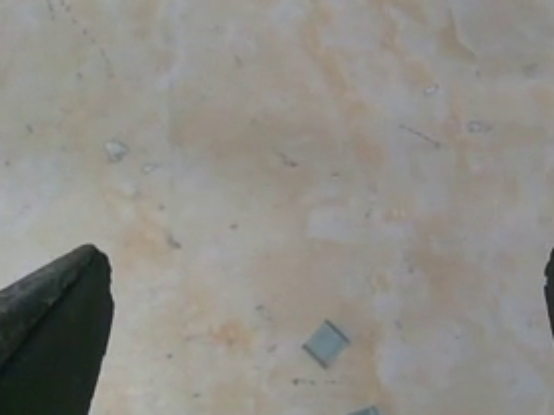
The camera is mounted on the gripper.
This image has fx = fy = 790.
Q: Please tell me the depth of point column 7, row 205 as seen from the camera.
A: 164 millimeters
B: 301 millimeters
C: 90 millimeters
D: 49 millimeters
A: B
Q: So how far away from us is point column 251, row 15 in this picture?
A: 197 millimeters
B: 331 millimeters
A: B
Q: For this image, determine the depth of point column 203, row 23.
A: 329 millimeters
B: 632 millimeters
A: A
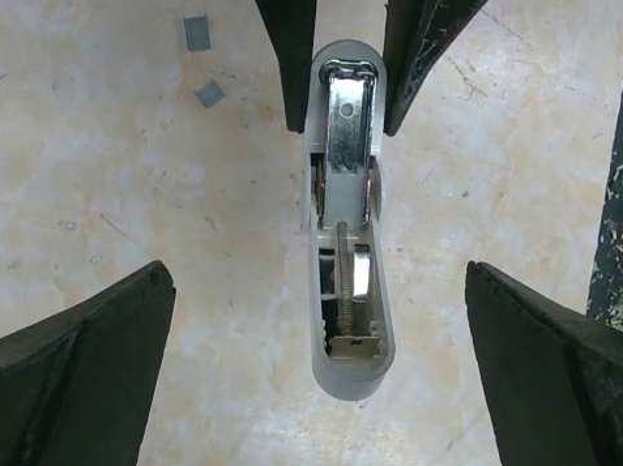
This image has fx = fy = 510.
Q: Please tell me the depth of point column 391, row 1 as seen from the camera.
A: 105 millimeters
B: 168 millimeters
A: B
Q: So how far away from us is point column 75, row 353 in this picture?
A: 61 millimeters
B: 40 millimeters
C: 92 millimeters
D: 27 millimeters
A: C
Q: For this image, determine the depth of point column 175, row 393.
A: 203 millimeters
B: 444 millimeters
C: 300 millimeters
D: 138 millimeters
A: C
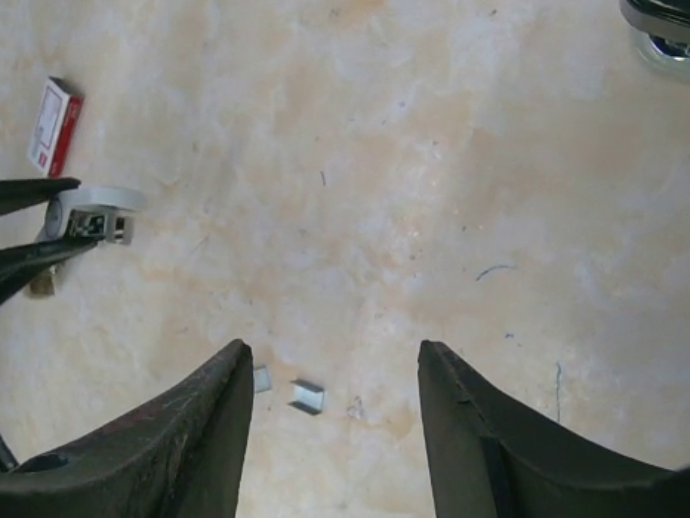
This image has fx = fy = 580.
Q: Please tell me the depth of point column 30, row 212 as seen from the camera.
A: 133 millimeters
B: 496 millimeters
C: 257 millimeters
D: 69 millimeters
A: B
Q: So how far away from us is point column 505, row 207 in this picture?
A: 877 millimeters
B: 459 millimeters
C: 240 millimeters
A: C
Q: For this image, determine the depth of point column 179, row 117.
A: 371 millimeters
B: 778 millimeters
A: A
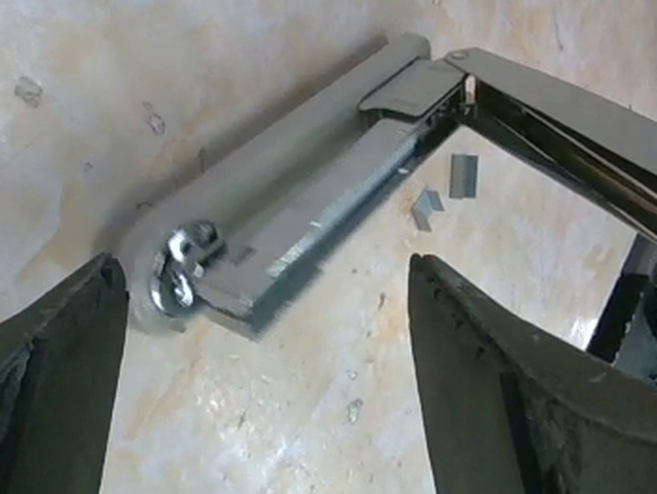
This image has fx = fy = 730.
Q: Please tell me the depth of point column 15, row 85 as seen from the camera.
A: 580 millimeters
B: 309 millimeters
C: 165 millimeters
D: 88 millimeters
A: C
Q: So how far away from us is point column 317, row 107 in this picture?
A: 471 millimeters
B: 233 millimeters
C: 116 millimeters
A: B
Q: For this image, determine the depth of point column 418, row 66.
A: 257 millimeters
B: 505 millimeters
A: A
